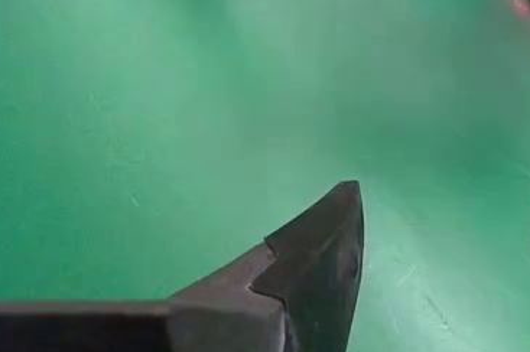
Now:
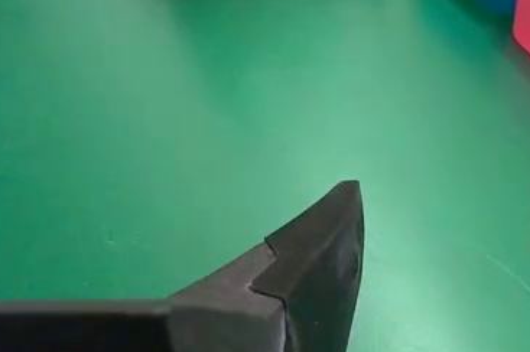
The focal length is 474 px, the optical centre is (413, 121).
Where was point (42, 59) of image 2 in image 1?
[26, 3]
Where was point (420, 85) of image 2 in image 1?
[409, 1]
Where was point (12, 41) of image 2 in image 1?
out of view
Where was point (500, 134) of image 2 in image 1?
[492, 40]
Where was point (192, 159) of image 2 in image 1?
[192, 83]
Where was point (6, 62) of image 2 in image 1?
out of view
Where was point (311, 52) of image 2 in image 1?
out of view
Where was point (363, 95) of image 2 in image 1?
[353, 14]
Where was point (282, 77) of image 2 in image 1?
[271, 2]
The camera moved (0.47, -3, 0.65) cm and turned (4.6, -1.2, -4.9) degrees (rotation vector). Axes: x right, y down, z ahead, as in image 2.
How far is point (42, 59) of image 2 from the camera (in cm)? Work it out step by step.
Match in image 1: (26, 3)
Lens distortion: too large to triangulate
Estimated depth ~ 28.7 cm
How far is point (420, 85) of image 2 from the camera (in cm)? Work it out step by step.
Match in image 1: (409, 1)
Lens distortion: small
Without the rotation = (409, 1) rotated by (-4.6, 1.2, 4.9) degrees = (427, 41)
Parallax in y = 41 - 85 = -44 px
Pixels from centre = 41 - 121 = -80 px
Depth = (focal length * move down - pixels from centre * move ahead) / parallax = (474 * (-3) - (-80) * 0.65) / (-44) = (-1422 - (-52)) / (-44) = -1370 / (-44) = 31.1 cm
